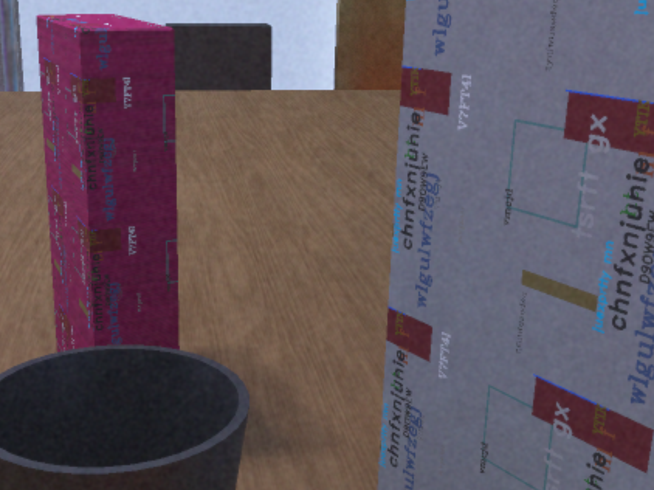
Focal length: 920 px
the spot at pixel (264,121) range from camera:
1.199 m
the spot at pixel (608,287) distance from viewpoint:
0.246 m
less depth (the spot at pixel (357,458) vs the spot at pixel (222,189)):
The spot at pixel (357,458)
